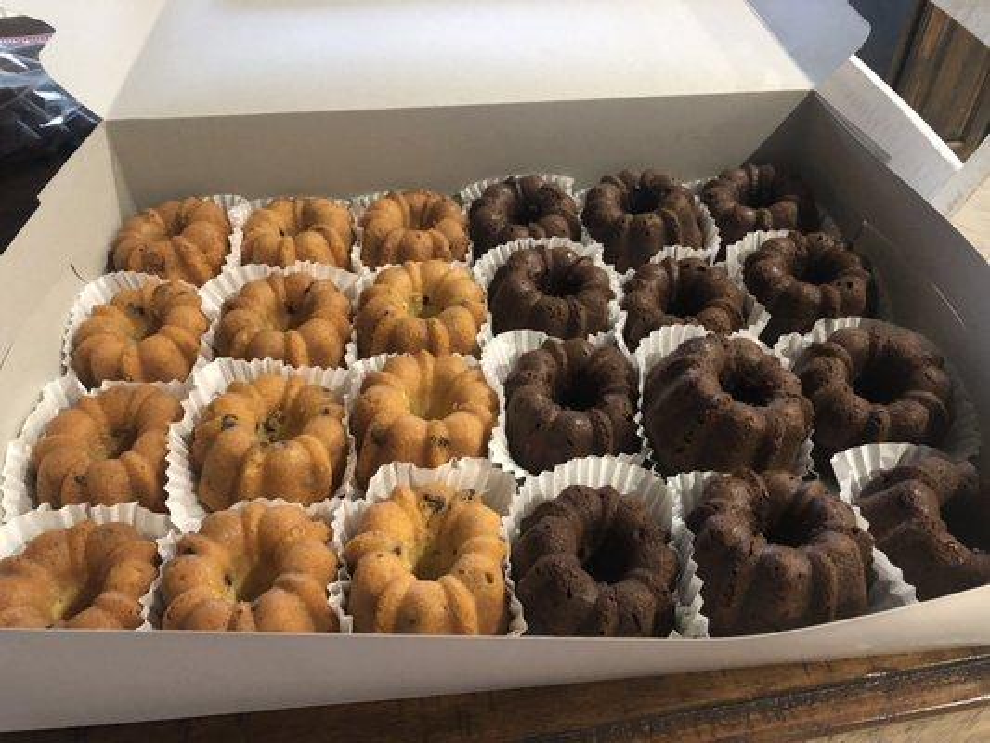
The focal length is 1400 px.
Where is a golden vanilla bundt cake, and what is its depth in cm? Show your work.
Position in the image: (251, 573)
Endpoints: (162, 586), (337, 560)
Apparent span = √((337 - 162)² + (586 - 560)²) = 177 px
Real span ≈ 6.0 cm
Depth = focal length × real span / apparent span = 1400 × 6.0 / 177 = 47.5 cm
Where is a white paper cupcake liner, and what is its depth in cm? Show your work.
Position in the image: (961, 398)
Endpoints: (792, 333), (979, 435)
Apparent span = √((979 - 792)² + (435 - 333)²) = 213 px
Real span ≈ 8.5 cm
Depth = focal length × real span / apparent span = 1400 × 8.5 / 213 = 55.9 cm
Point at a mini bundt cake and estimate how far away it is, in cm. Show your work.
Position in the image: (777, 554)
Endpoints: (688, 524), (870, 584)
Apparent span = √((870 - 688)² + (584 - 524)²) = 192 px
Real span ≈ 6.6 cm
Depth = focal length × real span / apparent span = 1400 × 6.6 / 192 = 48.1 cm
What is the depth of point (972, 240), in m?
0.58
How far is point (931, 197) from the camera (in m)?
0.59
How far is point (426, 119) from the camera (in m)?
0.65
